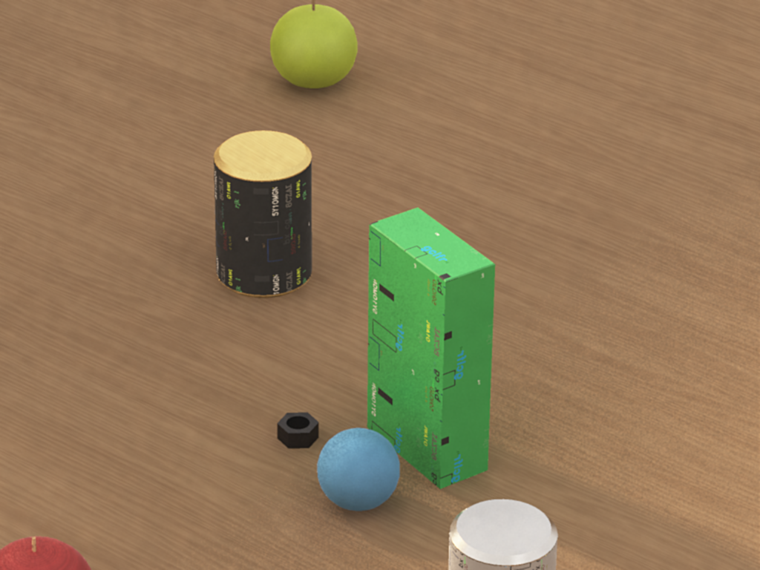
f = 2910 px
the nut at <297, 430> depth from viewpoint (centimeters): 205
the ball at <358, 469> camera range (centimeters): 196
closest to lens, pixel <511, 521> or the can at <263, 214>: pixel <511, 521>
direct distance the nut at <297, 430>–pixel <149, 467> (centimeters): 11
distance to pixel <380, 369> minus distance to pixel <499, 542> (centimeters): 27
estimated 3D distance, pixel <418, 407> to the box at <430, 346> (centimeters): 6
